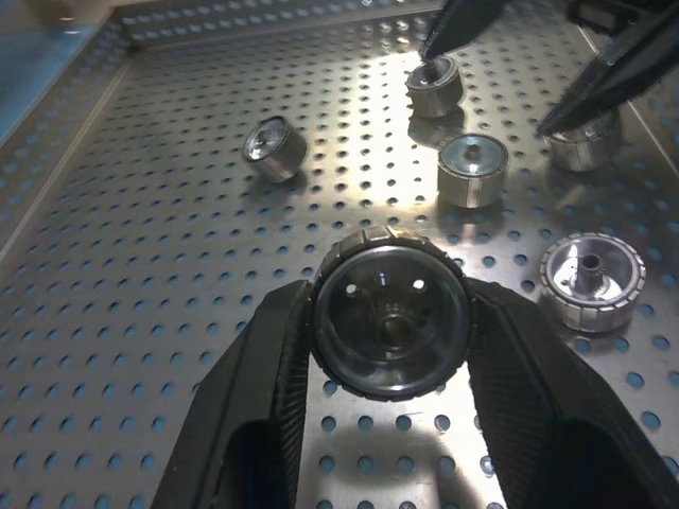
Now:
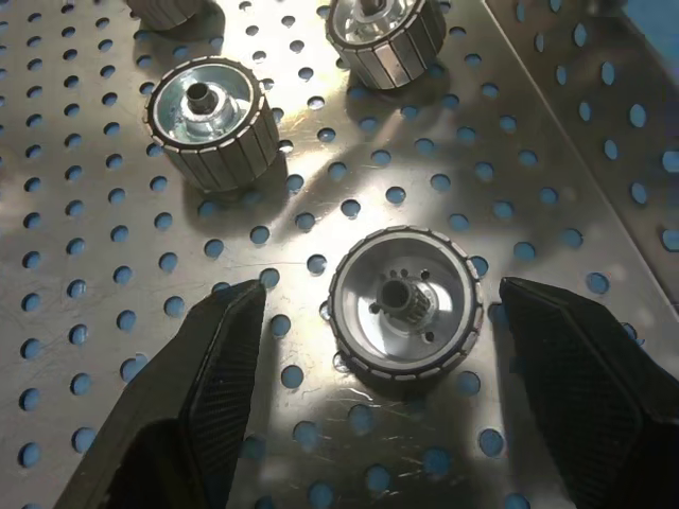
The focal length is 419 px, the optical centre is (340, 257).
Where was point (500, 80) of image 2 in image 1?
[657, 178]
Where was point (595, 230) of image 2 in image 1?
out of view
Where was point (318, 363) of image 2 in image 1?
hidden
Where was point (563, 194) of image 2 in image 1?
out of view
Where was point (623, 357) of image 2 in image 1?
on the gripper
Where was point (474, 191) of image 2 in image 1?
[632, 238]
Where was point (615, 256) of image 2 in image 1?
out of view
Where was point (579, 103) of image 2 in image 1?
out of view
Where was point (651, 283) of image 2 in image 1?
out of view
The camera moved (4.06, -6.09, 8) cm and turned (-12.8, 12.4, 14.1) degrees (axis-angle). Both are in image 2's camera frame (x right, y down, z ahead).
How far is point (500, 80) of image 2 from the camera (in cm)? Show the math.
Match in image 1: (657, 178)
Lens distortion: small
With the camera's turn undone = (657, 178) rotated by (12.8, -12.4, -14.1) degrees = (516, 29)
Parallax in y = 29 - 80 = -51 px
Pixels from centre = 29 - 257 = -228 px
Depth = (focal length * move down - pixels from centre * move ahead) / parallax = (419 * (-6.09) - (-228) * 8) / (-51) = (-2551.71 - (-1824)) / (-51) = -727.71 / (-51) = 14.3 cm
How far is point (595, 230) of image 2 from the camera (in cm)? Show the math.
Match in image 1: out of view, so can't triangulate
Estimated depth: about 11.6 cm
